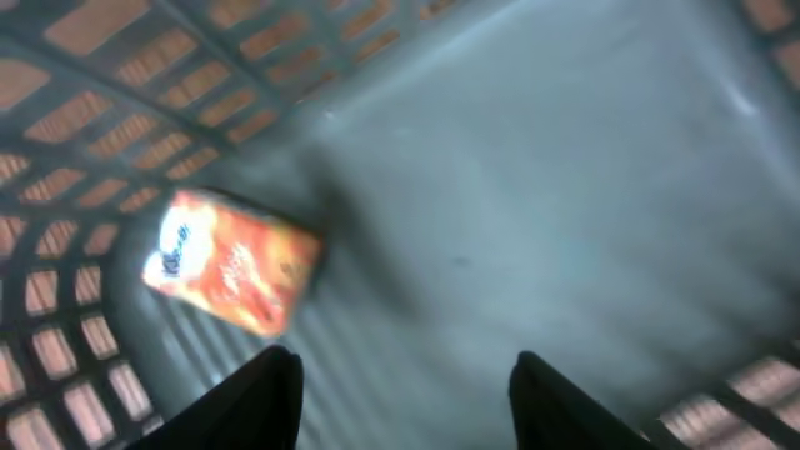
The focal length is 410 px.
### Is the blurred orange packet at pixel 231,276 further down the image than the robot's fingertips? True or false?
False.

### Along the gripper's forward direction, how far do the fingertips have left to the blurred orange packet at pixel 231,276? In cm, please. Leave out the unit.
9

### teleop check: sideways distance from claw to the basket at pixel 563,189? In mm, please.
right 86

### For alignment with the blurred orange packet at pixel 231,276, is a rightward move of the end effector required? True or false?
False.

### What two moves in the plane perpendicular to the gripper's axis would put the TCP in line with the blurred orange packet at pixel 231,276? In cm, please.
left 8, down 4

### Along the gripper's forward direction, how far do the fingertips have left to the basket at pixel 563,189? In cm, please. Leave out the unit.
13

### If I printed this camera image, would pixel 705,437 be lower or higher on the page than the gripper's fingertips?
Lower.

